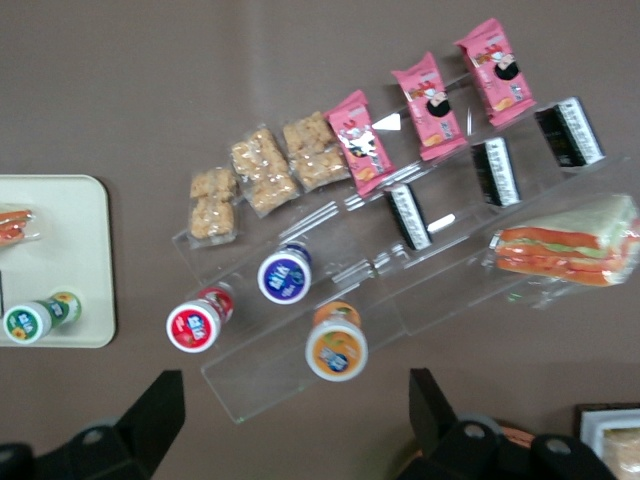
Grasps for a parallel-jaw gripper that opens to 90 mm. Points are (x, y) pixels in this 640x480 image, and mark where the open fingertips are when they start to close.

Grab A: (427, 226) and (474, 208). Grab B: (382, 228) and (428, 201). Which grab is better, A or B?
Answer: B

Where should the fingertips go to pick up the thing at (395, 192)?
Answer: [[385, 224], [425, 206]]

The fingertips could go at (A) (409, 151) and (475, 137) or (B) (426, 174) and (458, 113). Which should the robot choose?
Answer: B

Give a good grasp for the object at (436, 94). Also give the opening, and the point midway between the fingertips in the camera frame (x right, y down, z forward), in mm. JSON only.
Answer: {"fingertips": [[400, 130], [452, 100]], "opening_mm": 78, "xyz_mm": [135, -167, 511]}

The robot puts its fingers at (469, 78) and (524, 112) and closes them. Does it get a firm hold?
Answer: No

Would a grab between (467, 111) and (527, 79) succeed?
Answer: Yes

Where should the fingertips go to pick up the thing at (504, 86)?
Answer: [[457, 88], [520, 62]]

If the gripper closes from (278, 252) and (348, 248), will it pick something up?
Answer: No

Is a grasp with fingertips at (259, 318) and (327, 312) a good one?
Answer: No

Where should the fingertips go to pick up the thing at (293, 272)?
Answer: [[259, 253], [316, 291]]

